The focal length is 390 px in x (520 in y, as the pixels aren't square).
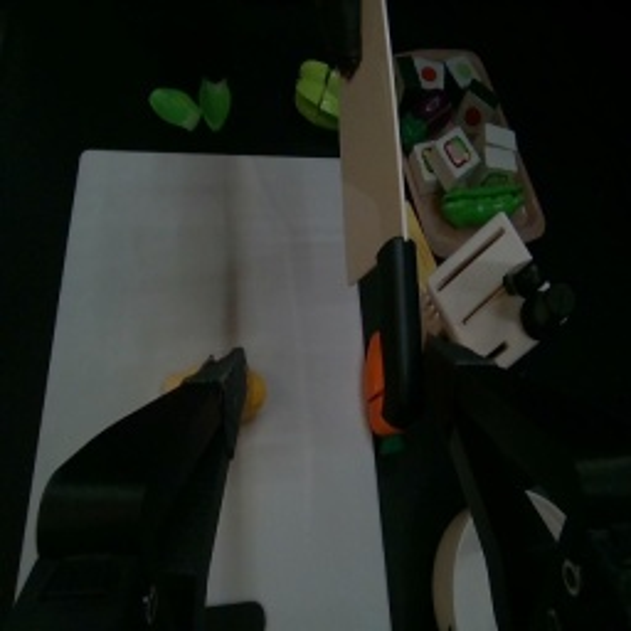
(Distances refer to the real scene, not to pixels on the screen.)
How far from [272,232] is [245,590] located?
24.4 cm

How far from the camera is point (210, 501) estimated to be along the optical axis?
4.37 inches

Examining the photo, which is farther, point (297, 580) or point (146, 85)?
point (146, 85)

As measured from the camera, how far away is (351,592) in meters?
0.30

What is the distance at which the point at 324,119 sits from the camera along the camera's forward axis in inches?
16.78

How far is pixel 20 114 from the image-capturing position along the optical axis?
403 mm

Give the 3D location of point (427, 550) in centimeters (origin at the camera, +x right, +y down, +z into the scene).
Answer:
(9.4, 14.7, 32.1)

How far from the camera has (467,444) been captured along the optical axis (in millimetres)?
118

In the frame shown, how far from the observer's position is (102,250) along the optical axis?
36.6 centimetres

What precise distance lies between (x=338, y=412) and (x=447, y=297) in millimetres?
128

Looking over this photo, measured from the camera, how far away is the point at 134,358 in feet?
1.11

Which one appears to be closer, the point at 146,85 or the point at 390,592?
the point at 390,592

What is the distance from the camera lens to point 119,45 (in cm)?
44.8

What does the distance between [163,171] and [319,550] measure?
31.6 centimetres

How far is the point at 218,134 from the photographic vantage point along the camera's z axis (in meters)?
0.43

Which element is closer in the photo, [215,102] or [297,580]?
[297,580]

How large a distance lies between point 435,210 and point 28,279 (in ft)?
1.30

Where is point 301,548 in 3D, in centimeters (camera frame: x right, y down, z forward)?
(-1.0, 13.9, 30.9)

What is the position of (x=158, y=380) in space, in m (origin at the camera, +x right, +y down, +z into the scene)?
(-0.135, 0.042, 0.333)

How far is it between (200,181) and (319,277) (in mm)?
147
